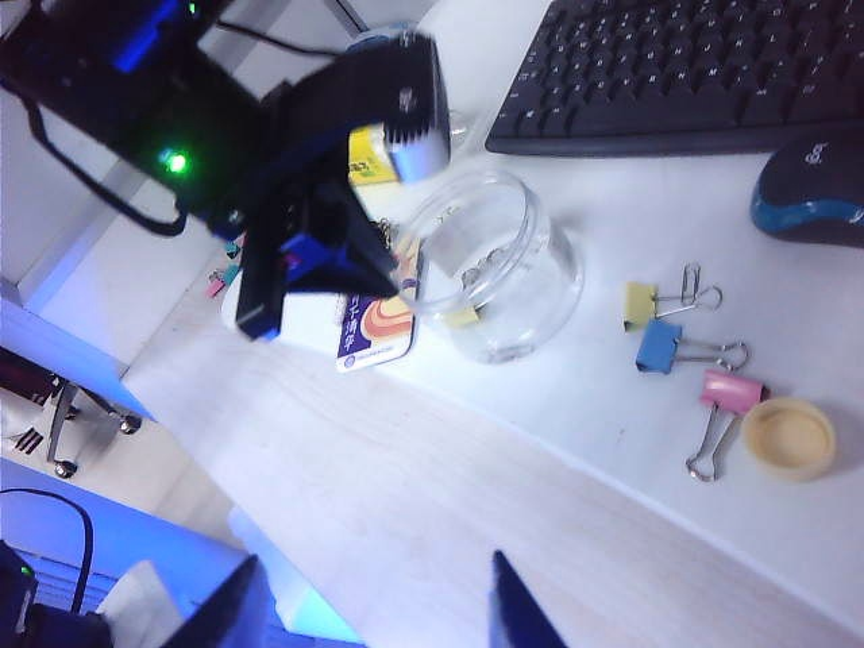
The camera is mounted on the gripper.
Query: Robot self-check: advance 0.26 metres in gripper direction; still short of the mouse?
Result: nope
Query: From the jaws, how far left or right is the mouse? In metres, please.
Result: 0.169 metres right
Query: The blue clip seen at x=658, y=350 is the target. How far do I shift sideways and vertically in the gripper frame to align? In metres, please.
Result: 0.113 metres right, then 0.090 metres down
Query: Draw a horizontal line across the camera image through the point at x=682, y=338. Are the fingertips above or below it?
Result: below
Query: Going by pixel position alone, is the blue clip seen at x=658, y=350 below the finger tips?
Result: nope
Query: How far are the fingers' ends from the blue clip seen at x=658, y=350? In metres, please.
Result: 0.242 metres
